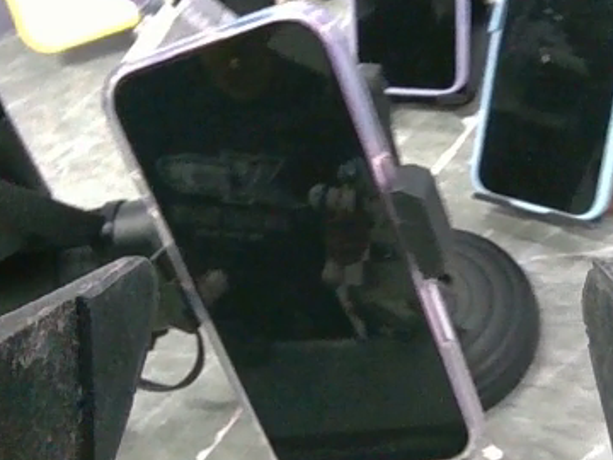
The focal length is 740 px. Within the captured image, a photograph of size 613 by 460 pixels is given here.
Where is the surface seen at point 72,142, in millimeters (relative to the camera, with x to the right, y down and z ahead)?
(-174, -67, 576)

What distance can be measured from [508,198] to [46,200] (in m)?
0.226

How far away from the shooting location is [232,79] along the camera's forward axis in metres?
0.214

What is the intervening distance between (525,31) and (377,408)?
222 millimetres

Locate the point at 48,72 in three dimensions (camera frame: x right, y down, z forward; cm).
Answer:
(-22.2, -13.8, 66.7)

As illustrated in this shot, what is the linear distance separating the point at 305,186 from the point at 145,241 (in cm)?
10.8

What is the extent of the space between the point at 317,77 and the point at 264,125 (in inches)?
0.84

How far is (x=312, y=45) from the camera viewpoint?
0.674 ft

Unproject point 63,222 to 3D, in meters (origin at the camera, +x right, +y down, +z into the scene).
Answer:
(-0.095, -0.004, 0.308)

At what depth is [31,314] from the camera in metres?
0.116

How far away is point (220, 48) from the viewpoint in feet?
0.694

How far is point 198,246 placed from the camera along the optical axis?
0.237m

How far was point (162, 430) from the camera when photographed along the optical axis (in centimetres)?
37.3

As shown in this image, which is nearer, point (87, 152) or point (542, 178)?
point (542, 178)

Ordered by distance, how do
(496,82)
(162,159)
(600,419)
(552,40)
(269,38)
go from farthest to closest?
(496,82) → (552,40) → (600,419) → (162,159) → (269,38)

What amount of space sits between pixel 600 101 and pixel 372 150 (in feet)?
0.618

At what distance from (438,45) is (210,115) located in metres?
0.266

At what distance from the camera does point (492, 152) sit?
0.390 metres

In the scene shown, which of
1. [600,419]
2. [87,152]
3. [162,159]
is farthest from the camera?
[87,152]

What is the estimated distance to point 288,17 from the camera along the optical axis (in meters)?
0.205

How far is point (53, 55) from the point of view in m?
0.687

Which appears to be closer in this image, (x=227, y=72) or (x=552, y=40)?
(x=227, y=72)

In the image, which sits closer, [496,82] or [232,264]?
[232,264]
